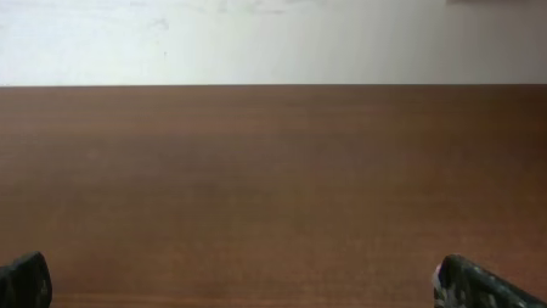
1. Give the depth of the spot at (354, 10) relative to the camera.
57.3cm
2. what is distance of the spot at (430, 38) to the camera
60.7cm
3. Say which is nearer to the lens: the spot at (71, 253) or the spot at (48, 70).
The spot at (71, 253)
